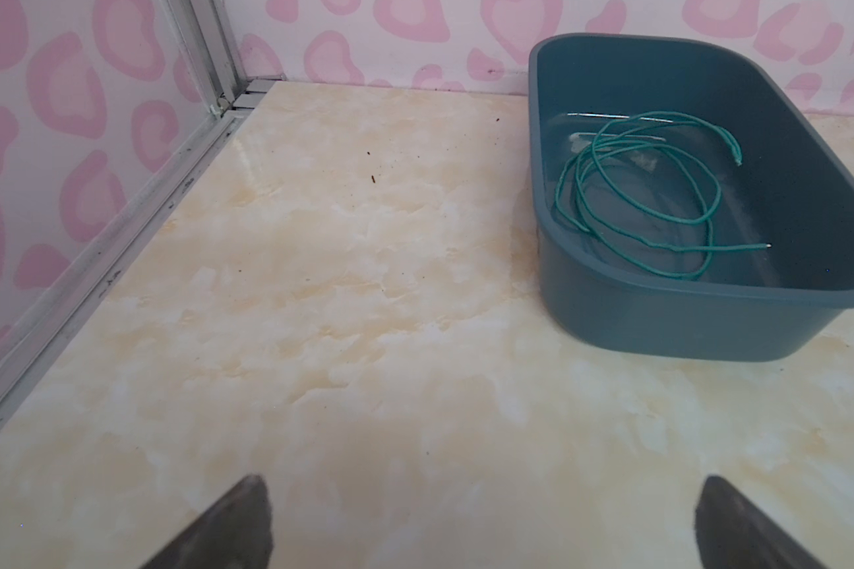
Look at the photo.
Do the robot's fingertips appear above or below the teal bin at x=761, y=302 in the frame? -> Below.
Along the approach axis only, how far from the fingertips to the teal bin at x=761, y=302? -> 8.3 cm.
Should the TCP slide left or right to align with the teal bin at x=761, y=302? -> Right.
